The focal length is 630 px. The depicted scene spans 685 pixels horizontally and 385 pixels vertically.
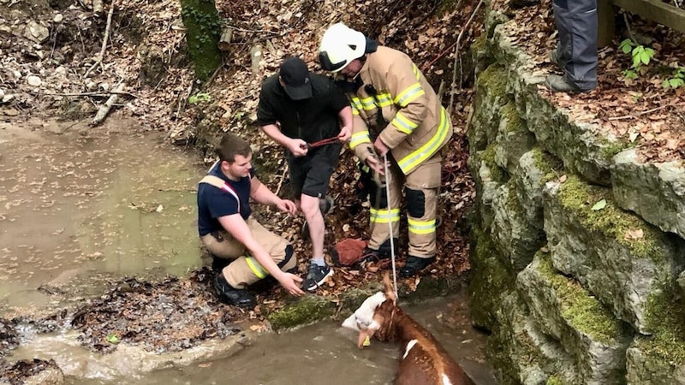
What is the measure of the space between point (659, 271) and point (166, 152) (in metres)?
8.07

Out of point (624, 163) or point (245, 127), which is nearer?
point (624, 163)

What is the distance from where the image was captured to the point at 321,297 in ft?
18.7

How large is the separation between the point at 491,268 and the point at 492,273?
0.19 ft

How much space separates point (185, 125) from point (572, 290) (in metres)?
7.91

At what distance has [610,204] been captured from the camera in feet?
11.6

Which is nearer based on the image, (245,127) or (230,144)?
(230,144)

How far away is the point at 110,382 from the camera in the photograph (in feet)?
16.4

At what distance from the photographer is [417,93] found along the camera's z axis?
532 cm

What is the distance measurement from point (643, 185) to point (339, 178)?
4.42m

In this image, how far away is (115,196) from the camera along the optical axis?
8.48 metres

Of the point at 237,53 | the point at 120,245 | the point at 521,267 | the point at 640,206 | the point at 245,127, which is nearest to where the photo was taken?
the point at 640,206

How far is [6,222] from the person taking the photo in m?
7.75

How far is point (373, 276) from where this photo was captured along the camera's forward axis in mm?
5992

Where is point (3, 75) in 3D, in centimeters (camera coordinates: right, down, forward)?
(-646, -223, 1210)

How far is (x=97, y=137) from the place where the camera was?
34.8ft

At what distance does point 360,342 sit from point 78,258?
11.5ft

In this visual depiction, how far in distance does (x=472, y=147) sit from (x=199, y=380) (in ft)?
10.4

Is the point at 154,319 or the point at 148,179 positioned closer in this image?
the point at 154,319

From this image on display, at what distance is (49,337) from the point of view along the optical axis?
216 inches

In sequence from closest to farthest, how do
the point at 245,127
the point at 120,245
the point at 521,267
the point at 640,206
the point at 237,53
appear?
the point at 640,206
the point at 521,267
the point at 120,245
the point at 245,127
the point at 237,53

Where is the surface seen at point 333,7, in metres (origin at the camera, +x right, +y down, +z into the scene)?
(-0.14, -2.82, 9.66)

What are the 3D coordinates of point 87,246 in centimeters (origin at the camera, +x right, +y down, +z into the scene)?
(-288, 61, 717)
